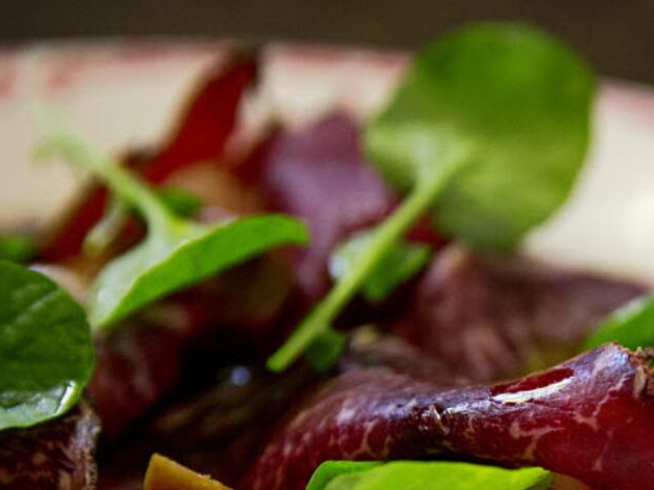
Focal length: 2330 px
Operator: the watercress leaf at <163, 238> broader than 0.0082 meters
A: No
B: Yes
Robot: B
